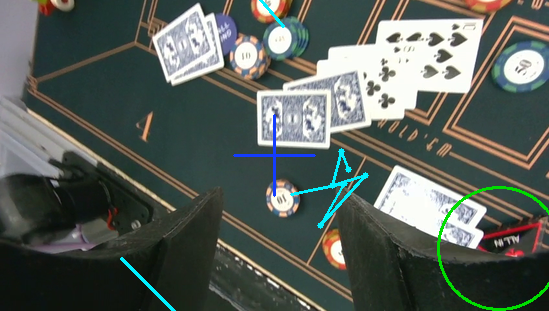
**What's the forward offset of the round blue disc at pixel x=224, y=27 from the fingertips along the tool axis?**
10.1 inches.

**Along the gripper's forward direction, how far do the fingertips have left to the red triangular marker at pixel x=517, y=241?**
1.4 inches.

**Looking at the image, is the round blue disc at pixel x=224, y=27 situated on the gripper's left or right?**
Left.

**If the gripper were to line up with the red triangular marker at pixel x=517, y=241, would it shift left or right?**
Right.

